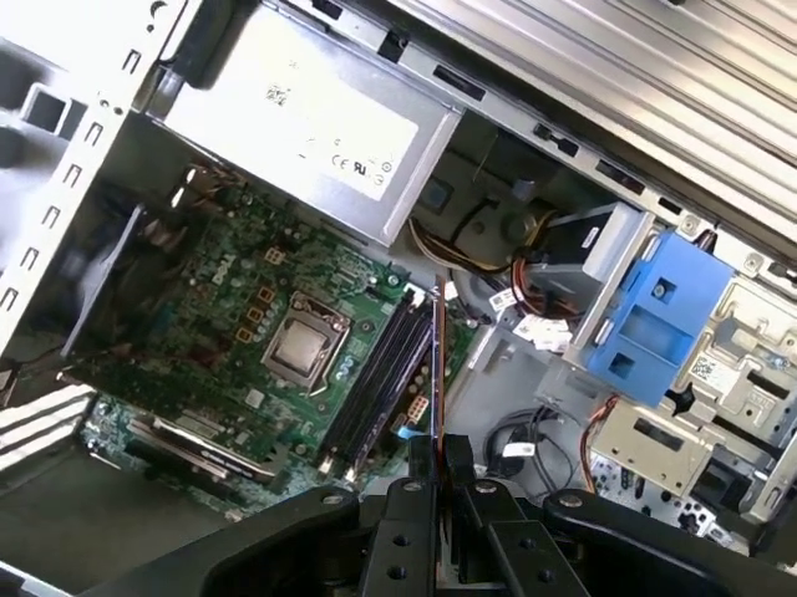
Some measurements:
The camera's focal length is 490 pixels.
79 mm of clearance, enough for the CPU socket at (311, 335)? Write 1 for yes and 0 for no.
1
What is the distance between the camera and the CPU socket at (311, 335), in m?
About 0.393 m
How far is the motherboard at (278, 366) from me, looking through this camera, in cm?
About 39.3 cm
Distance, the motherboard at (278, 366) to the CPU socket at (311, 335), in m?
About 0.037 m
